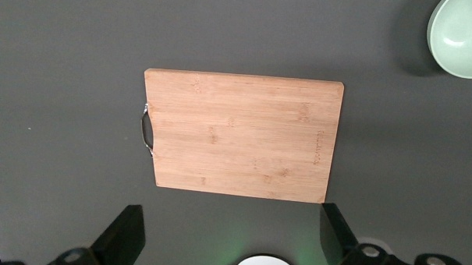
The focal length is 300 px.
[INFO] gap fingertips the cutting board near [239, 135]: 0.370 meters
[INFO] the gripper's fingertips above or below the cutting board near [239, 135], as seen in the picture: below
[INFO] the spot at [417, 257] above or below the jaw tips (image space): below
